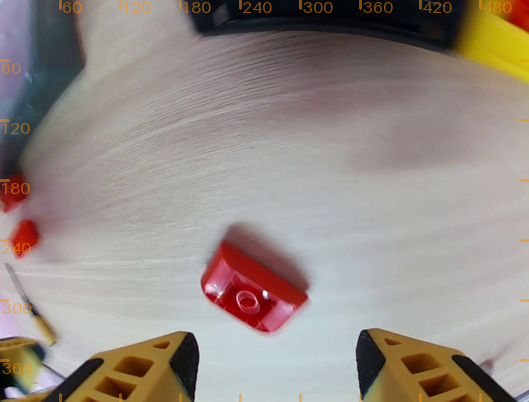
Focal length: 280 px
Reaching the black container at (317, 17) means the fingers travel 1.6 cm to the right, 11.1 cm up and 5.8 cm forward.
